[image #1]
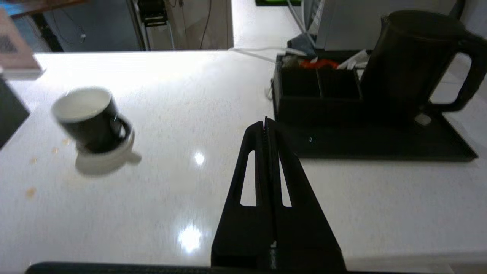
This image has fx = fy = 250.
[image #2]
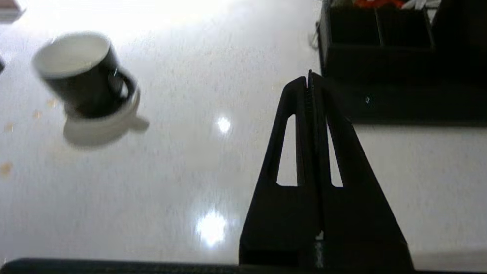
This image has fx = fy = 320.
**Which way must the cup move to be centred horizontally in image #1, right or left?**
right

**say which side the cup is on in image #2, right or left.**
left

